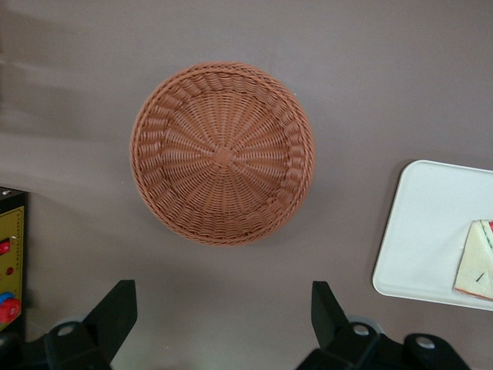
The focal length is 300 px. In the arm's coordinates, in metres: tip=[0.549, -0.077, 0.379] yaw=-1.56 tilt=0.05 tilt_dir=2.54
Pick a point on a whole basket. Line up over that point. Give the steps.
Whole basket: pixel (223, 154)
Where the gripper would land: (245, 176)
Offset right in the image ≈ -0.038 m
Offset up in the image ≈ 0.039 m
Image right, in the arm's axes = (cos(yaw), sin(yaw)) = (cos(-1.56), sin(-1.56)) = (0.011, -1.000)
Image up, in the arm's axes = (-sin(yaw), cos(yaw)) = (1.000, 0.011)
Move = offset right * image right + offset up * image up = -0.038 * (0.011, -1.000) + 0.039 * (1.000, 0.011) = (0.039, 0.038) m
Goal = tip + move = (0.549, -0.077) + (0.039, 0.038) = (0.588, -0.039) m
Length of the move = sqrt(0.039^2 + 0.038^2) = 0.054 m
Lined up before moving (within 0.02 m)? 0.054 >= 0.02, so no
